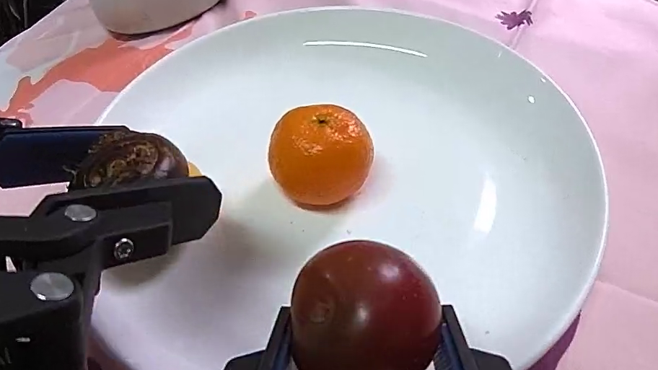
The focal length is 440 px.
> Is the mandarin @ (321, 151)'s width bigger than 26 mm? Yes or no?
Yes
> Work out which of the dark red fruit @ (365, 307) and the white plate is closer to the camera.
dark red fruit
